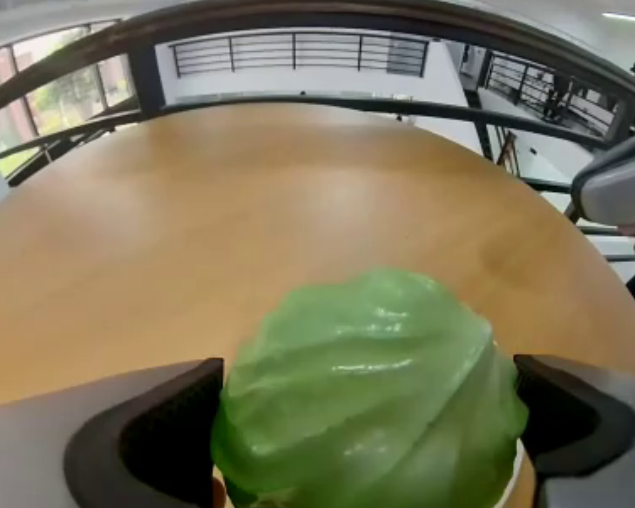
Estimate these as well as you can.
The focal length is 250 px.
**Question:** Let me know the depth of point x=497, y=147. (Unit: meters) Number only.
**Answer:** 4.116

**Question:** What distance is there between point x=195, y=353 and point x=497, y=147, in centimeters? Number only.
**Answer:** 587.6

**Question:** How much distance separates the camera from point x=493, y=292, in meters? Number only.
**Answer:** 0.157

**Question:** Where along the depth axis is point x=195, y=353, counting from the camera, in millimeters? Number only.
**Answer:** 149

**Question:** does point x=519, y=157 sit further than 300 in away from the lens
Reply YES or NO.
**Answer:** NO

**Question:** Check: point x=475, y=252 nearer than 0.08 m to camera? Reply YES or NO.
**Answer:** NO

